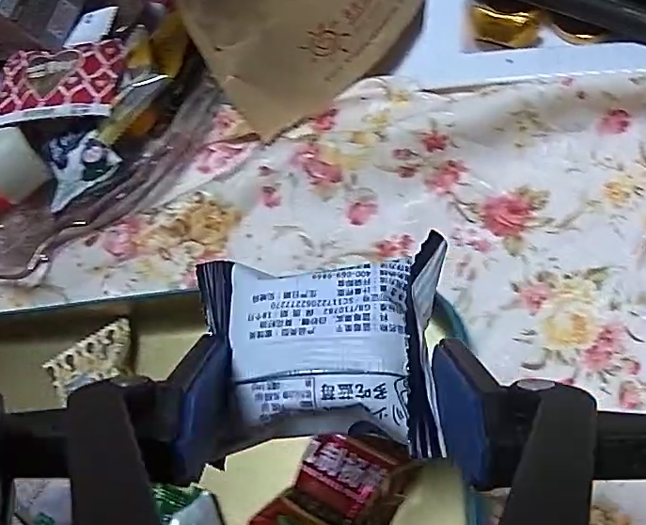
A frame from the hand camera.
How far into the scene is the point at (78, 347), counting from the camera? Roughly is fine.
Around 13 in
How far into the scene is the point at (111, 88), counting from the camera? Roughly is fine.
Around 14 in
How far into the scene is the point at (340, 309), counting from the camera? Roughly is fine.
Around 5 in
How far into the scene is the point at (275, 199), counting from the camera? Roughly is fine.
Around 13 in
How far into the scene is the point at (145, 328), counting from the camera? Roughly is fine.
Around 13 in
